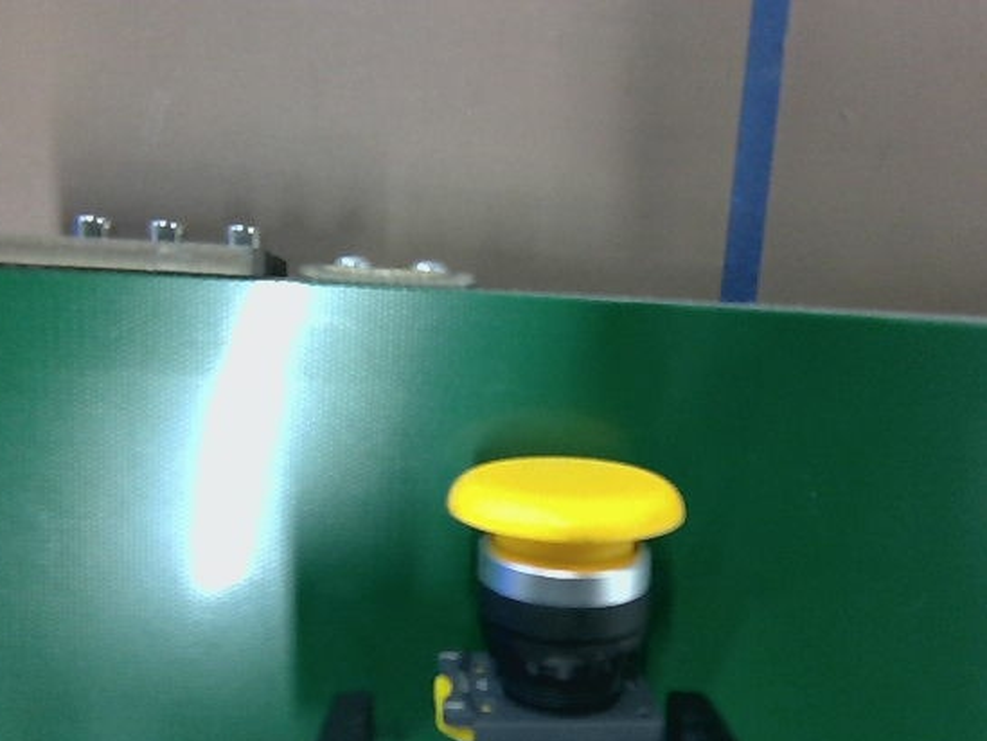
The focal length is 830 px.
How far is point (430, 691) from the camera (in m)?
0.17
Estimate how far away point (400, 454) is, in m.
0.16
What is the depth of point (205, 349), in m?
0.16
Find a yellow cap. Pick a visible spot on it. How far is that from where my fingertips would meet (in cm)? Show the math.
Where the fingertips would meet: at (531, 733), depth ≈ 16.0 cm
Yellow cap: at (556, 511), depth ≈ 13.4 cm
Ahead = object depth - fingertip depth = 13.4 - 16.0 = -2.6 cm
Right of the fingertips ≈ 0.2 cm
Down from the fingertips ≈ -4.5 cm
Total distance = sqrt(ahead^2 + right^2 + down^2) = sqrt((-2.6)^2 + 0.2^2 + (-4.5)^2) = 5.2 cm
